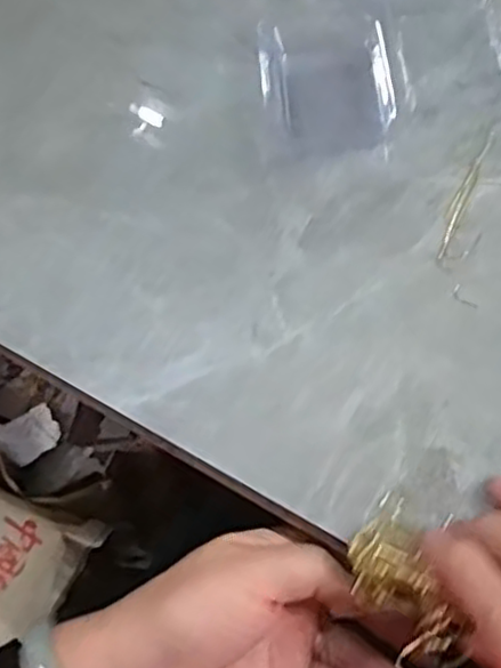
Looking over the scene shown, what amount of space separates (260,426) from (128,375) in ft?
0.224

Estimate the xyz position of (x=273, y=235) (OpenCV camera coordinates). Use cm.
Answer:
(1.2, -5.1, 38.1)

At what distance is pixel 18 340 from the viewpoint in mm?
381

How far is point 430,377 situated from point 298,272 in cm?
8.3

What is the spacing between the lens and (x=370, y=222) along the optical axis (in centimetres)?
37.7

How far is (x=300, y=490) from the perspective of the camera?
33.9 cm

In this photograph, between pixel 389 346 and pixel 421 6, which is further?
pixel 421 6

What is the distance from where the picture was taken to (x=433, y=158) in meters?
0.383

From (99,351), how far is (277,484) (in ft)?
0.351

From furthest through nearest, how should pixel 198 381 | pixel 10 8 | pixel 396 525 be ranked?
pixel 10 8
pixel 198 381
pixel 396 525

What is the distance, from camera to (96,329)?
37.8 cm

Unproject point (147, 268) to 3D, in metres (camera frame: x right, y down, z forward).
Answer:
(-0.052, -0.034, 0.386)

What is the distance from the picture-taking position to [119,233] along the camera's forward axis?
397mm

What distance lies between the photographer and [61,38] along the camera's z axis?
44.3cm

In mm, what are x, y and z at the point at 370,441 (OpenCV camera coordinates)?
(54, 47, 339)

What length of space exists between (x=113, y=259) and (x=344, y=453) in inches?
6.05

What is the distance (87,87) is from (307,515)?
0.267 meters

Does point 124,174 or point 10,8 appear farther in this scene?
point 10,8

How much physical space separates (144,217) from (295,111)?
0.329ft

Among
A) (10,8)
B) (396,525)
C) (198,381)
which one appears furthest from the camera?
(10,8)

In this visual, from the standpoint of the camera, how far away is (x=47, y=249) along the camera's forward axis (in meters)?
0.399

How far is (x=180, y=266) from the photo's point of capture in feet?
1.261
